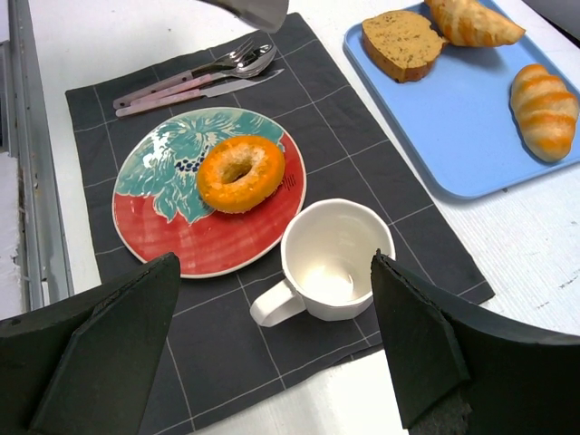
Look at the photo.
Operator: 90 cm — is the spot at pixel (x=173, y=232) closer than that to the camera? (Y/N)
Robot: Y.
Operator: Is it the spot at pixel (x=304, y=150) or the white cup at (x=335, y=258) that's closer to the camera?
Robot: The white cup at (x=335, y=258).
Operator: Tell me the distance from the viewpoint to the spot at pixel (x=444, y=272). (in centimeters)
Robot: Roughly 35.5 cm.
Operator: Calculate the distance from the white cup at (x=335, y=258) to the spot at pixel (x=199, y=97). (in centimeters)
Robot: Roughly 30.2 cm.
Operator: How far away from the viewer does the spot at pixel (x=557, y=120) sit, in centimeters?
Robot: Roughly 38.2 cm.
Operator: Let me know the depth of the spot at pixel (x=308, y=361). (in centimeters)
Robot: Roughly 32.8 cm.
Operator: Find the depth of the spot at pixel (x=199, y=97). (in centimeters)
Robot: Roughly 48.2 cm.
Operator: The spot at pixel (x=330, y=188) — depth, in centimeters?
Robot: Roughly 40.8 cm.
